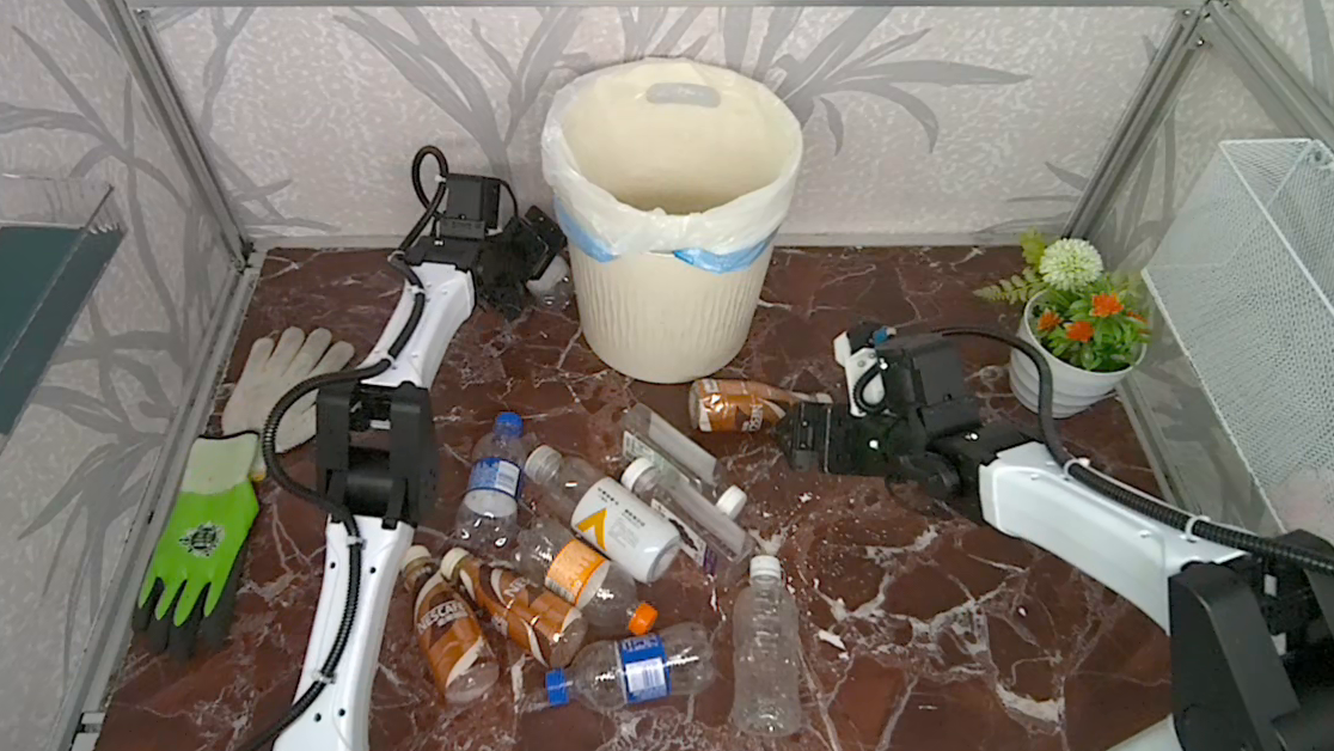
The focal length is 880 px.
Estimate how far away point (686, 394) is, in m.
1.040
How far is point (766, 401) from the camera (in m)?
1.010
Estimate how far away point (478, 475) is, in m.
0.947
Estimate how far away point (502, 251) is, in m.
1.027
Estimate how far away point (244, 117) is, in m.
1.121
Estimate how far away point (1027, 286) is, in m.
1.032
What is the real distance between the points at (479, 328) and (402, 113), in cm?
29.1
